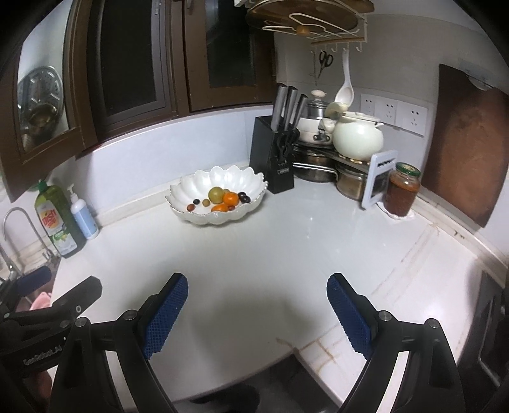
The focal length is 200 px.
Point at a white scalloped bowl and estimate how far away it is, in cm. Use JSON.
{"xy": [193, 187], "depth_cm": 60.5}
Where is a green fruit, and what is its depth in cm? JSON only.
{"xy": [216, 194], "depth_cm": 54.2}
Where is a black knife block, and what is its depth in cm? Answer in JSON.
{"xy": [264, 159], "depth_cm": 57.6}
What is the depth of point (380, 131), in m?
0.427
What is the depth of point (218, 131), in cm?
60.4
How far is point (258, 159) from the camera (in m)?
0.603
